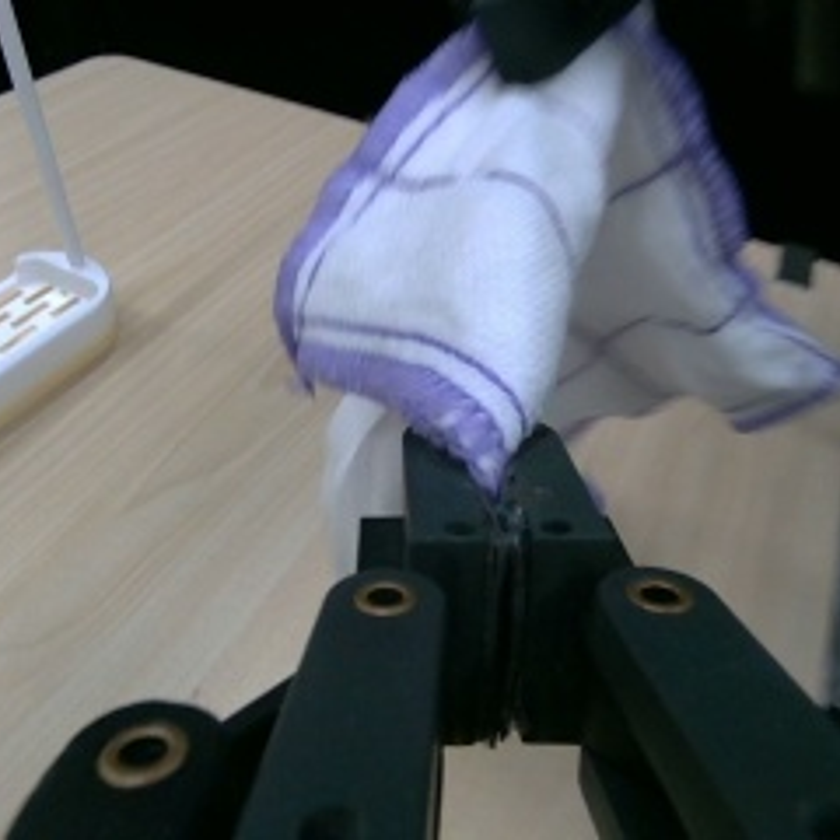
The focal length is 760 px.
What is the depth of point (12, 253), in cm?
41.8
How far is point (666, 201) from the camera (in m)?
0.163
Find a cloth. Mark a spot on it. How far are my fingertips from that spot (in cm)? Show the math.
Where the fingertips would meet: at (477, 470), depth ≈ 11.4 cm
Cloth: at (519, 288), depth ≈ 13.1 cm
Forward = object depth − fingertip depth = 13.1 − 11.4 = 1.7 cm
Right of the fingertips ≈ 0.9 cm
Down from the fingertips ≈ -3.0 cm
Straight-line distance = √(forward² + right² + down²) = √(1.7² + 0.9² + (-3.0)²) = 3.6 cm
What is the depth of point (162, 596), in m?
0.275
